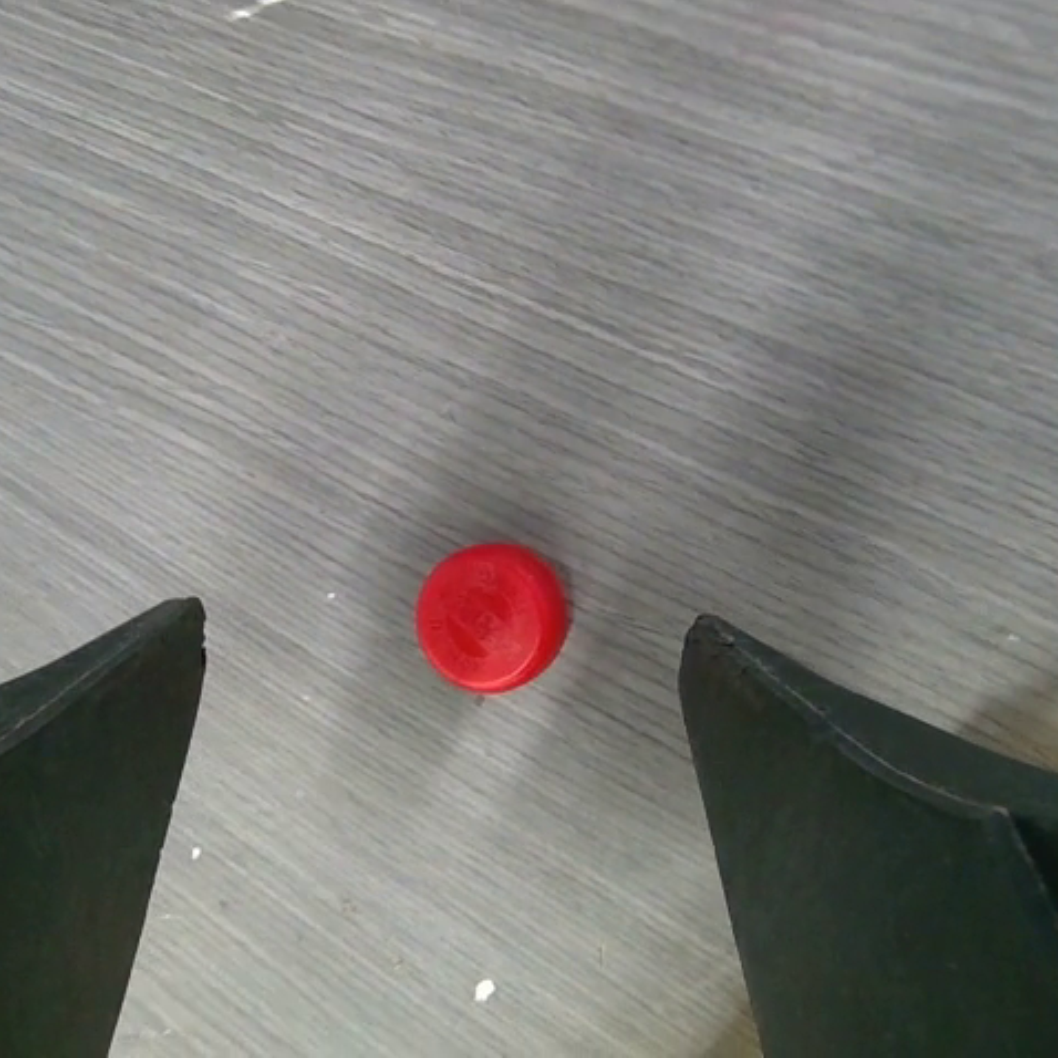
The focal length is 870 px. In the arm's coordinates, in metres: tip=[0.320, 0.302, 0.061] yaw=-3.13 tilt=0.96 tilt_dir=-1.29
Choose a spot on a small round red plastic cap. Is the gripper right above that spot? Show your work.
Small round red plastic cap: at (490, 614)
Spot straight below the gripper: (494, 617)
Gap right in the picture ~ -0.001 m
Gap up in the picture ~ 0.001 m
Picture right, in the arm's axes = (cos(yaw), sin(yaw)) = (cos(-3.13), sin(-3.13)) = (-1.000, -0.012)
Picture up, in the arm's axes = (-sin(yaw), cos(yaw)) = (0.012, -1.000)
Move = gap right * picture right + gap up * picture up = -0.001 * (-1.000, -0.012) + 0.001 * (0.012, -1.000) = (0.001, -0.001) m
Target = tip + move = (0.320, 0.302) + (0.001, -0.001) = (0.321, 0.301) m
Distance to move = sqrt(0.001**2 + (-0.001)**2) = 0.001 m
Lined up (within 0.02 m)? 0.001 < 0.02, so yes
